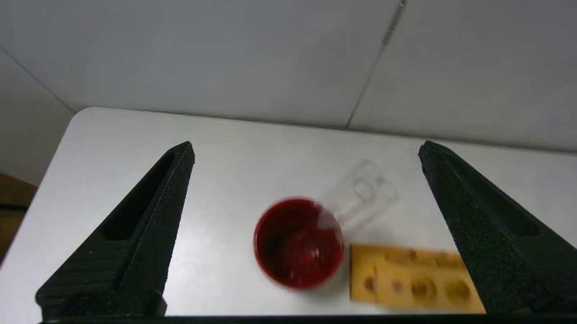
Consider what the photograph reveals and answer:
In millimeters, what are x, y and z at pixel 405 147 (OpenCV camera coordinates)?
(168, -18, 408)

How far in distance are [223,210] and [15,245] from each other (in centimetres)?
25.2

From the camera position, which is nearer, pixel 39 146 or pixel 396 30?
pixel 396 30

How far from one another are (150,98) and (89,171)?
0.13 metres

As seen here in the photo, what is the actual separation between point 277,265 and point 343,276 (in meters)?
0.08

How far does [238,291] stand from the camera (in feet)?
1.07

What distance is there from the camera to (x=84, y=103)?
0.42 meters

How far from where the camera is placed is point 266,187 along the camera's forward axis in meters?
0.38

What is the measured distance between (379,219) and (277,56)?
0.23 meters

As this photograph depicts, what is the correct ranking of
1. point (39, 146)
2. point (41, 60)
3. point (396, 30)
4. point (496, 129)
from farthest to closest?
point (39, 146), point (496, 129), point (41, 60), point (396, 30)

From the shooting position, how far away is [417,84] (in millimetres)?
322

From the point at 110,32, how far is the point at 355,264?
361mm

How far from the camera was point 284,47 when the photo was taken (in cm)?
29.3

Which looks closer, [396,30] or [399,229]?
[396,30]

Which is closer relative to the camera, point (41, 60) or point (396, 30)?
point (396, 30)

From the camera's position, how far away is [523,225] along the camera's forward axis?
0.08 meters

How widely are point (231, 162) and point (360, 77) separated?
19.7cm

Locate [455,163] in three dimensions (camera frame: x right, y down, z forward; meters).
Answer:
(0.059, 0.001, 0.100)

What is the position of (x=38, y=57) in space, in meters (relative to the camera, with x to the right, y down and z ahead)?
(-0.292, -0.121, 0.341)

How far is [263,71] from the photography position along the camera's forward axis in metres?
0.33

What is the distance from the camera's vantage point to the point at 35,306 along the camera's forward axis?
32.0 centimetres

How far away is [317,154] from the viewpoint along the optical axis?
1.312ft

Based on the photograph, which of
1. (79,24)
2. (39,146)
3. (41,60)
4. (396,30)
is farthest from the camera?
(39,146)
